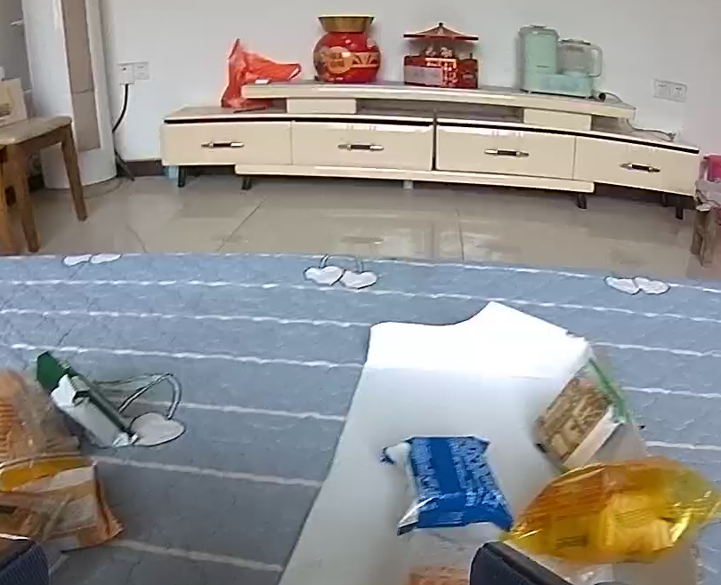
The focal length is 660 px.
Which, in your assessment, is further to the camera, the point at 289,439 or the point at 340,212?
the point at 340,212

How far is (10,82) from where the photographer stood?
83.63 inches

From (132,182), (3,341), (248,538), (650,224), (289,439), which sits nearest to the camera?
(248,538)

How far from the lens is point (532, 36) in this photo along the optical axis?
2289 millimetres

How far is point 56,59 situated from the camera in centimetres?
240.6

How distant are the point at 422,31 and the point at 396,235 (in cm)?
90.6

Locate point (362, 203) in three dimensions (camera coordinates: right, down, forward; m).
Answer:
(0.012, -0.330, 2.435)

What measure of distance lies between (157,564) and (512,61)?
249.1cm

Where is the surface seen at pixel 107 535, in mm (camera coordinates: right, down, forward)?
(-119, 114, 283)

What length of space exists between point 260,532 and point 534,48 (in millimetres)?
2368

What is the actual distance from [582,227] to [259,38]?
1.446 metres

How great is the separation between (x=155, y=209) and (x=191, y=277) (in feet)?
6.433

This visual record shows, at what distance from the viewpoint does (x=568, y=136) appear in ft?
7.577

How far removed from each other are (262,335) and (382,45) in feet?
7.419

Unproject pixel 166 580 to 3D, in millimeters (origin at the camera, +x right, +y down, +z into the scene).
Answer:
(-85, 127, 266)

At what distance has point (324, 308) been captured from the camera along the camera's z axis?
52.1 cm

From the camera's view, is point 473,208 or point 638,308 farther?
point 473,208

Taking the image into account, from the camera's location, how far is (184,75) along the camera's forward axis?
2662mm

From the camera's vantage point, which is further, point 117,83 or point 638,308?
point 117,83

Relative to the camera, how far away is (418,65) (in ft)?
7.700

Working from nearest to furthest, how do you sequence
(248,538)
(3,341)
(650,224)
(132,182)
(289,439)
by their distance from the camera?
(248,538), (289,439), (3,341), (650,224), (132,182)

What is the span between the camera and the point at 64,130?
219.0 cm

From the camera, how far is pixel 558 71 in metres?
2.339
